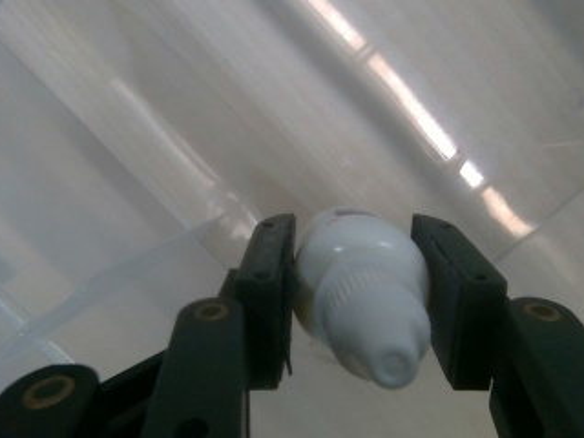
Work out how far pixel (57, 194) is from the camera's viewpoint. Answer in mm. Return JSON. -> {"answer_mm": 177}
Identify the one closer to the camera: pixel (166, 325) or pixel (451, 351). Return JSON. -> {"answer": "pixel (451, 351)"}
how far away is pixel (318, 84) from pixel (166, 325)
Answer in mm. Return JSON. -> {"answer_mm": 124}
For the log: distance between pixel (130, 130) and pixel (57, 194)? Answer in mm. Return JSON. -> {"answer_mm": 44}
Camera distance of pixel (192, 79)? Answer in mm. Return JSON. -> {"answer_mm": 163}
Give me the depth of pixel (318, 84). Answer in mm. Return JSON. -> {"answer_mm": 157}
